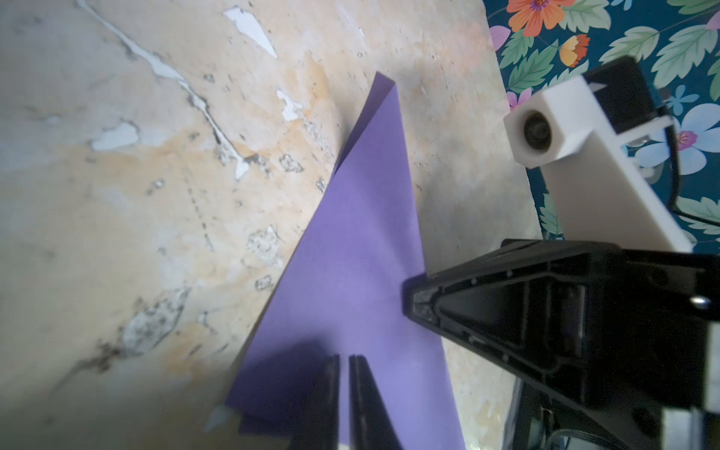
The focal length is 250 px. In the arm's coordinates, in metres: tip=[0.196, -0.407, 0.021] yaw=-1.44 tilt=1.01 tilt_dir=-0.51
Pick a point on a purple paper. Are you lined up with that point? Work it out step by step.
Purple paper: at (333, 311)
Where the gripper would land if lowered straight down: (338, 365)
Error right in the picture ≈ -0.002 m
Error up in the picture ≈ 0.019 m
Picture right, in the arm's axes = (cos(yaw), sin(yaw)) = (cos(-1.44), sin(-1.44)) = (0.130, -0.991)
Picture up, in the arm's axes = (-sin(yaw), cos(yaw)) = (0.991, 0.130)
Move = error right * picture right + error up * picture up = -0.002 * (0.130, -0.991) + 0.019 * (0.991, 0.130) = (0.019, 0.004) m
Target = tip + move = (0.196, -0.407) + (0.019, 0.004) = (0.215, -0.403) m
Length of the move = sqrt(0.019^2 + 0.004^2) = 0.019 m
Lined up (within 0.02 m)? 0.019 < 0.02, so yes
